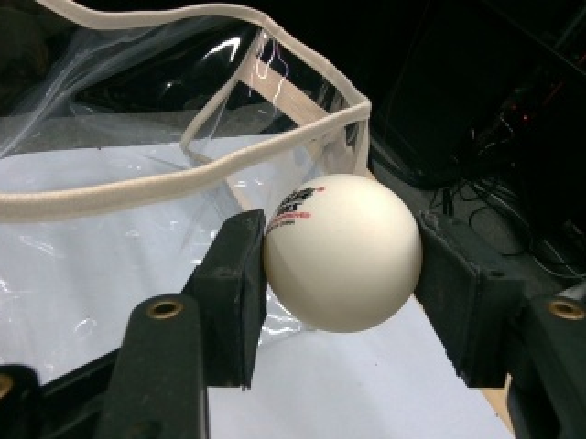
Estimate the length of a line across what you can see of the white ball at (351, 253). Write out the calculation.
Actual size ≈ 3.7 cm
Edges: (264, 253), (422, 253)
Size in the image = 422 - 264 = 158 px
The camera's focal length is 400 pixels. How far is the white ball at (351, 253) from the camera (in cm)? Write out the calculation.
Distance from the camera = focal length * actual size / size in the image = 400 * 3.7 / 158 = 9.4 cm
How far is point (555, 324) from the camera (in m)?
0.06
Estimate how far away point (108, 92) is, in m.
0.34
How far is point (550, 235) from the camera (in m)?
1.56
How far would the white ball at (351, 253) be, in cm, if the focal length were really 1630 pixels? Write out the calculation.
Distance from the camera = focal length * actual size / size in the image = 1630 * 3.7 / 158 = 38.2 cm
